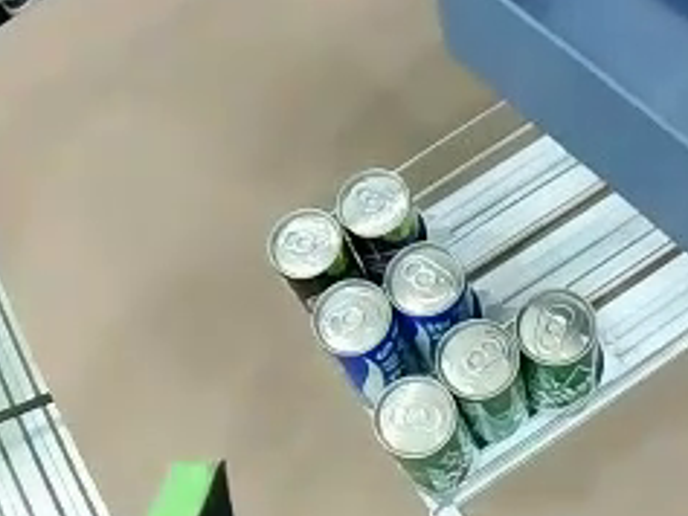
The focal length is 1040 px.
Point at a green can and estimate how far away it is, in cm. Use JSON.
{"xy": [558, 329], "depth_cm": 64.5}
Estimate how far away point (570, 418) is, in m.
0.76
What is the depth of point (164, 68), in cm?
94.2
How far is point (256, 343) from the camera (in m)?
0.81
